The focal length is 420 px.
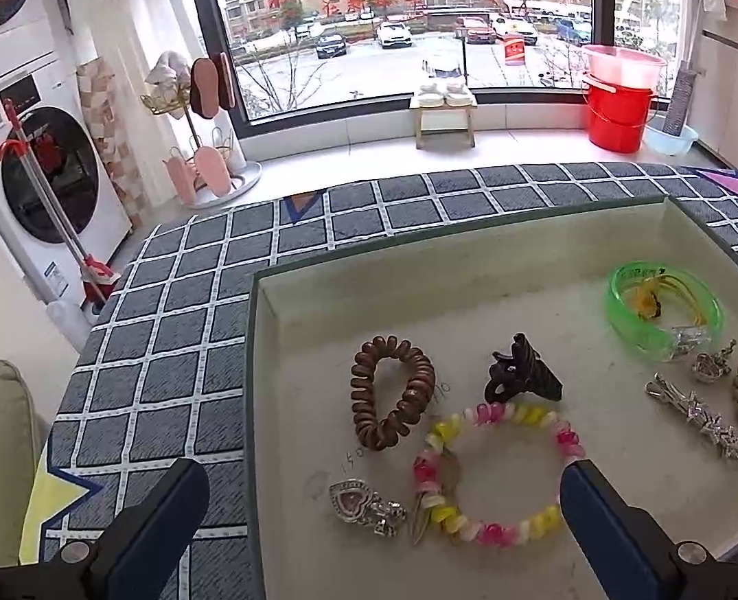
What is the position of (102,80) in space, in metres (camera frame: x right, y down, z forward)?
(-1.025, -0.873, 1.239)

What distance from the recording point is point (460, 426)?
0.544 ft

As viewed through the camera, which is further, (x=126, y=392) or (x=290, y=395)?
(x=126, y=392)

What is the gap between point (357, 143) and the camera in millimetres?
1876

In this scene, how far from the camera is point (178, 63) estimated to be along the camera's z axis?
1.350 meters

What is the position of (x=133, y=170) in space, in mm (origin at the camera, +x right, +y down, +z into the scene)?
(-1001, -572, 1552)

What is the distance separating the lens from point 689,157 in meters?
1.477

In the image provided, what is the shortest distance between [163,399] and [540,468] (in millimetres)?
202

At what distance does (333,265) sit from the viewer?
238 millimetres

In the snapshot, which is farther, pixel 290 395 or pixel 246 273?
pixel 246 273

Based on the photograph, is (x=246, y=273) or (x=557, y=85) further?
(x=557, y=85)

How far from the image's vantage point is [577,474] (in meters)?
0.089

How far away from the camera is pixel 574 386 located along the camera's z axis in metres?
0.184

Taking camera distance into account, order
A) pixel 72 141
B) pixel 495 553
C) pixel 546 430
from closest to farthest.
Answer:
pixel 495 553, pixel 546 430, pixel 72 141

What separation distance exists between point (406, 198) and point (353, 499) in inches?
9.51

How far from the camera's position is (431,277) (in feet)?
0.799

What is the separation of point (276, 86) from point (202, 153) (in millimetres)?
532

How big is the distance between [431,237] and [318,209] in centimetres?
13.4

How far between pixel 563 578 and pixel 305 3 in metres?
2.000

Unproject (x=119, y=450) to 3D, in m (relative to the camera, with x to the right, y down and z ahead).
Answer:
(-0.142, 0.080, 0.197)

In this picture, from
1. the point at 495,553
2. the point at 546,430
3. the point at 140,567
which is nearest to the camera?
the point at 140,567

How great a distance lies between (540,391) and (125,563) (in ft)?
0.553

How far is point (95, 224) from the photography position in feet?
4.447
